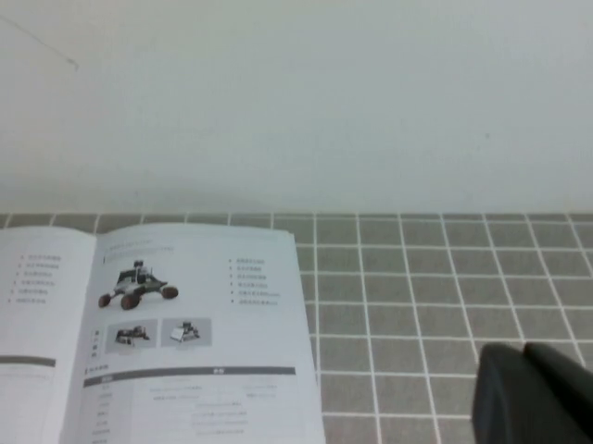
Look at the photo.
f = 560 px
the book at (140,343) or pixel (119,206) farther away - pixel (119,206)
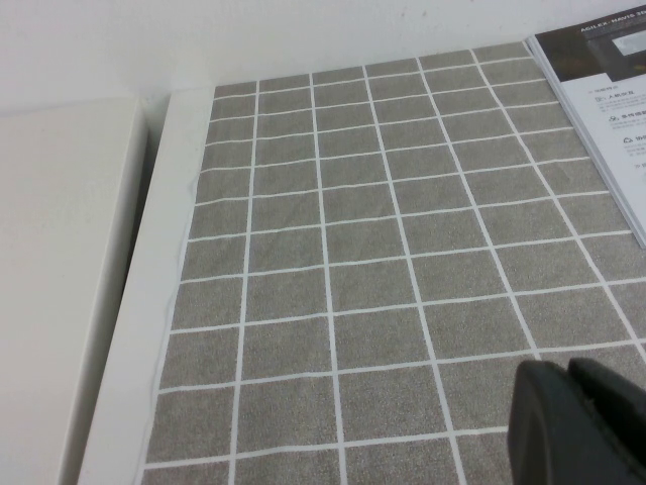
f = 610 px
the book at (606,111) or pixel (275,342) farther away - the book at (606,111)
